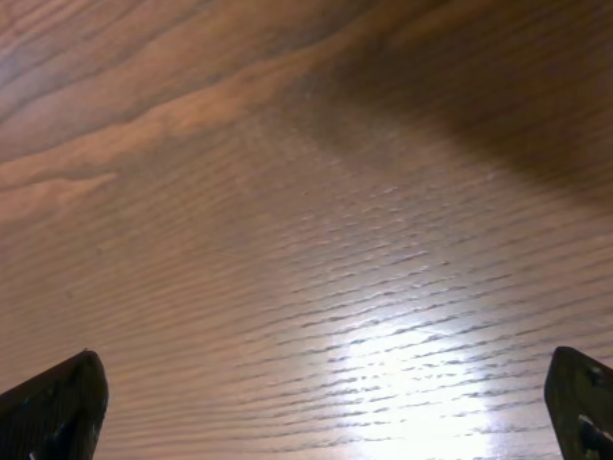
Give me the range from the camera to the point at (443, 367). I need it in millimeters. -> 167 mm
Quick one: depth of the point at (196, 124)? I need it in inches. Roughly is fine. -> 7 in
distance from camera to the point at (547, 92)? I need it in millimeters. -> 141 mm
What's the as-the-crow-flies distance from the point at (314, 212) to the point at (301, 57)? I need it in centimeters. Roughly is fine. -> 6 cm
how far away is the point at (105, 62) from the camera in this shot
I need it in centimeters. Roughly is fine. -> 20 cm
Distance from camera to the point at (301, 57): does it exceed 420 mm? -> no
